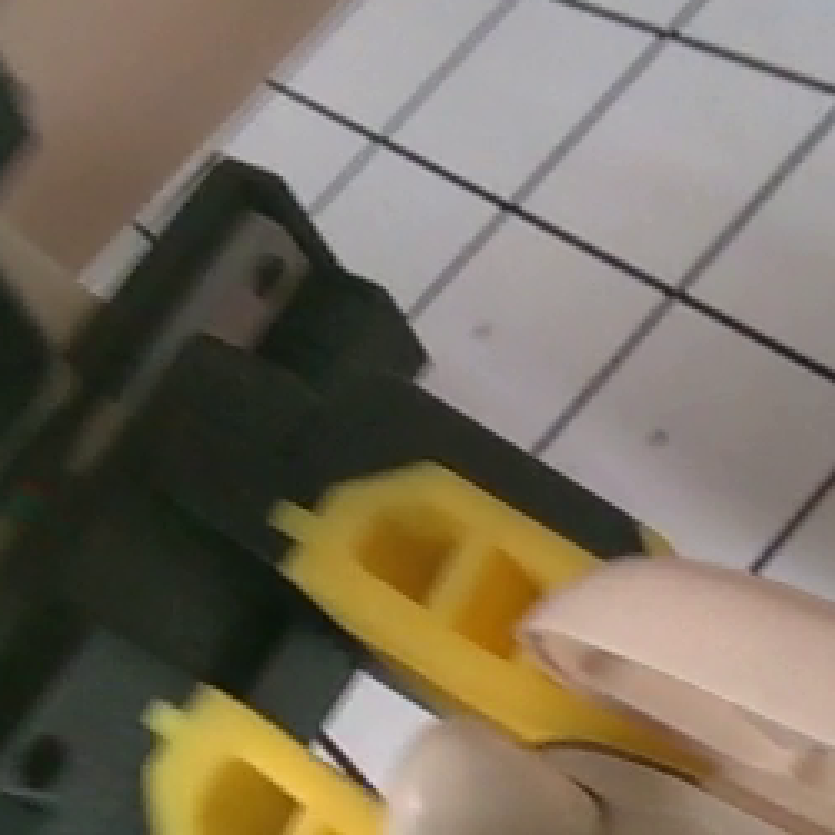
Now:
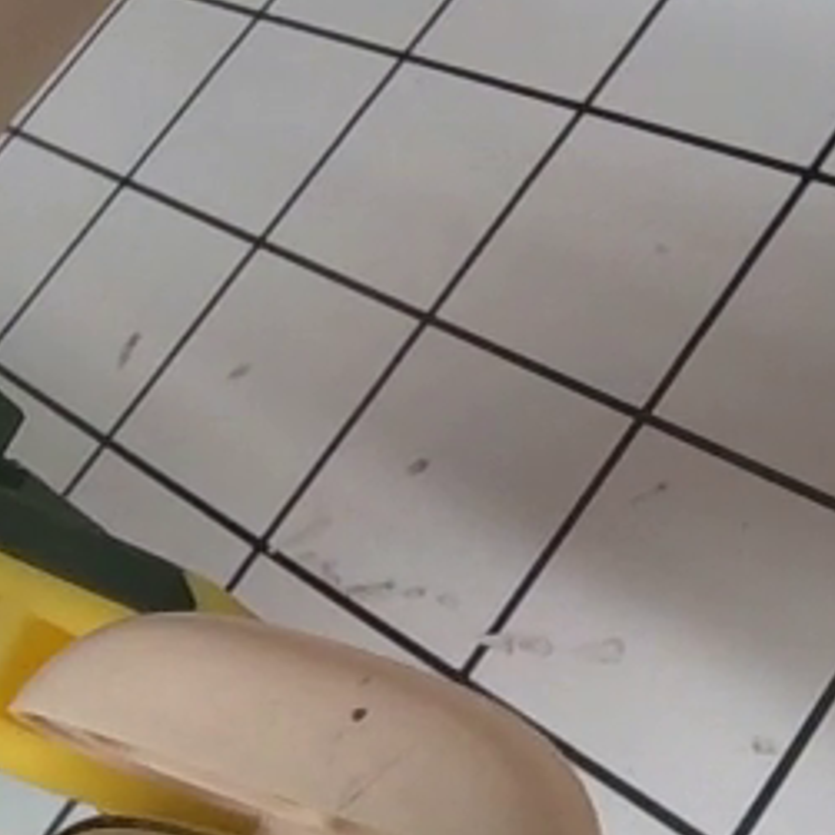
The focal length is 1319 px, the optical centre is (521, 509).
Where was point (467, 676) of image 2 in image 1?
hidden
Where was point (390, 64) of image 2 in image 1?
[653, 42]
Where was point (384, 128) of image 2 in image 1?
[643, 104]
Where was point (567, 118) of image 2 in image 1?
[832, 105]
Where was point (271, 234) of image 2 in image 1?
[522, 201]
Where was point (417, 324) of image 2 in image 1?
[665, 299]
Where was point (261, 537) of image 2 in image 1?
hidden
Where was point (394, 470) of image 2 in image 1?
[632, 440]
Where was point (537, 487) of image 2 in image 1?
[777, 469]
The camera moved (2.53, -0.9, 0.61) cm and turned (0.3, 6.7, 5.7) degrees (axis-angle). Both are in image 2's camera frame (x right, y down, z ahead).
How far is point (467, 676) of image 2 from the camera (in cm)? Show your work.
Match in image 1: hidden, so can't triangulate
Depth ≈ 39.9 cm
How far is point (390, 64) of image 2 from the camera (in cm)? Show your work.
Match in image 1: (653, 42)
Lens distortion: small
Corrected for the turn = (653, 42) rotated by (-0.3, -6.7, -5.7) degrees = (452, 48)
Shift in x = 452 - 390 = 62 px
Pixels from centre = 452 - 521 = -69 px
Depth = (focal length × move right - pixels from centre × move ahead) / shift = (1319 × 2.53 - (-69) × 0.61) / 62 = (3337.07 - (-42.09)) / 62 = 3379.16 / 62 = 54.5 cm
